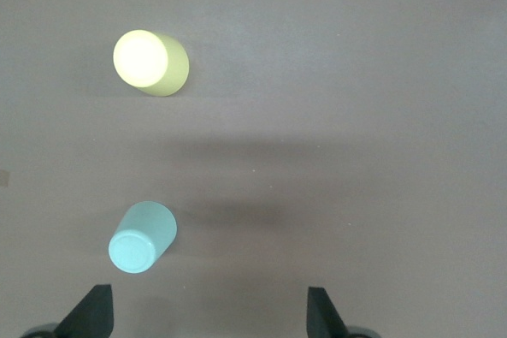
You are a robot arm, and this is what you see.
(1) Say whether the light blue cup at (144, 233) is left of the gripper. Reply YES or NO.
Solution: YES.
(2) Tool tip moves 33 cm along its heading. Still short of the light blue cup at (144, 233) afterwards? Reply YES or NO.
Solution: NO.
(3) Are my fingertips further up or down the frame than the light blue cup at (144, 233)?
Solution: Down.
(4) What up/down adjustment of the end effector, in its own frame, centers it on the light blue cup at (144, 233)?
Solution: Down by 3.5 cm.
